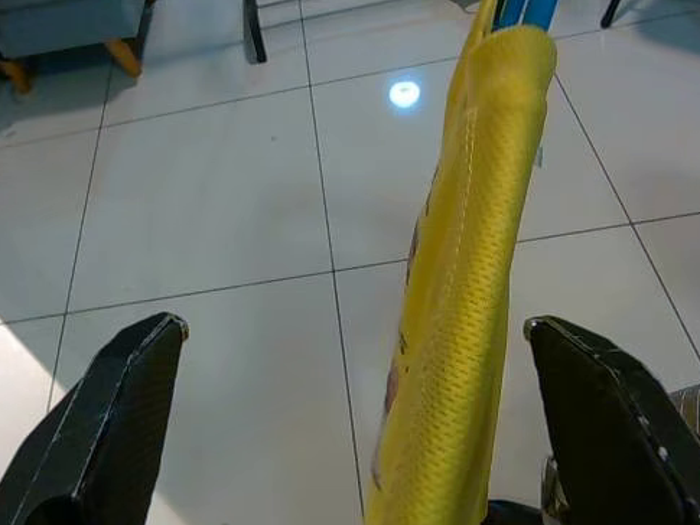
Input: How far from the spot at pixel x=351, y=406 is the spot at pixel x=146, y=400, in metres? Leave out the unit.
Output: 0.928
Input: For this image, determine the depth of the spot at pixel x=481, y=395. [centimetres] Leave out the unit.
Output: 9.7
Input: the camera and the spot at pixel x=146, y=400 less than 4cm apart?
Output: no
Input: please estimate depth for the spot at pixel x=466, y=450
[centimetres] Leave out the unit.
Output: 9.2
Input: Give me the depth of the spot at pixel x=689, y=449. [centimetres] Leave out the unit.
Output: 7.4
